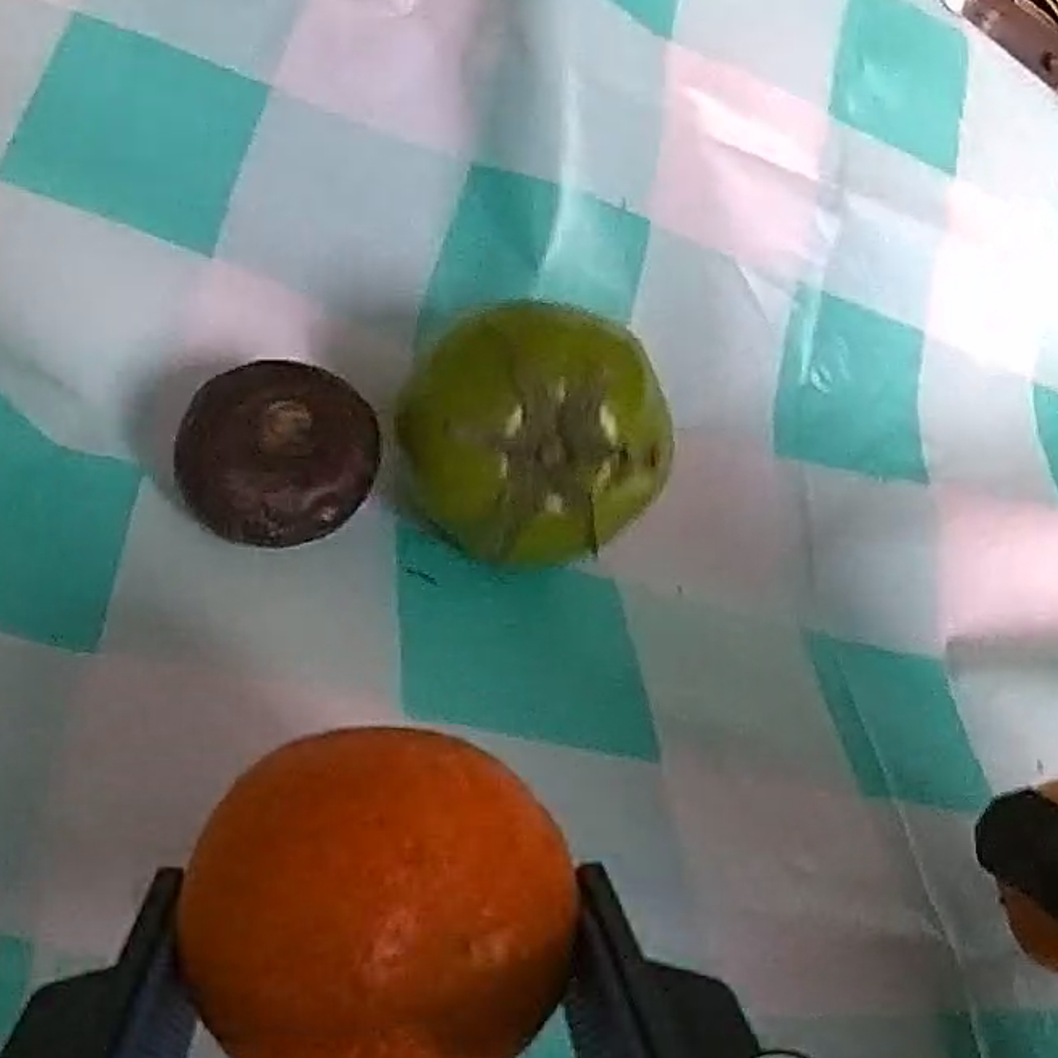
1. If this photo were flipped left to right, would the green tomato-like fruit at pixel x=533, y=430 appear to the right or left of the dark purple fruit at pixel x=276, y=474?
Left
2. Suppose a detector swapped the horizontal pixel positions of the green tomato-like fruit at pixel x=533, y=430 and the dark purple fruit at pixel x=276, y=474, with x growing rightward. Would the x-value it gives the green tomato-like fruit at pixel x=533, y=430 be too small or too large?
Too small
